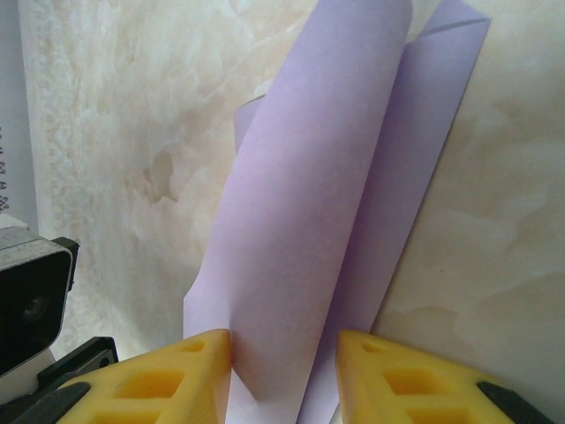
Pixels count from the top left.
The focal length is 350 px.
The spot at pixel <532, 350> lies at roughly 6.4 centimetres from the camera.
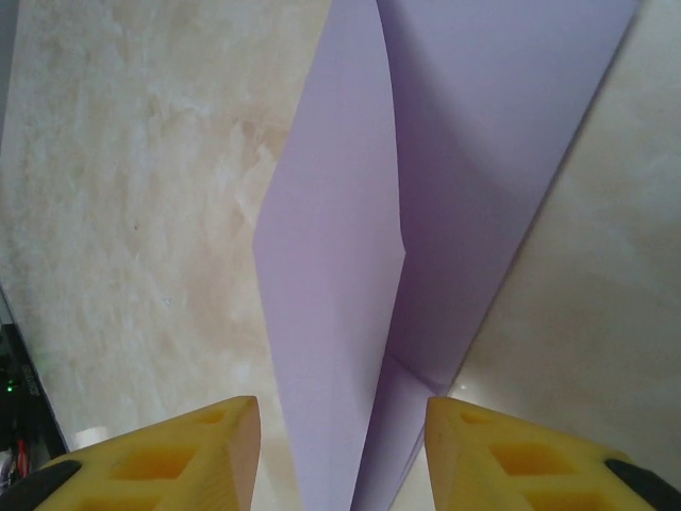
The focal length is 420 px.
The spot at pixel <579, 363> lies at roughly 9.5 centimetres from the camera.
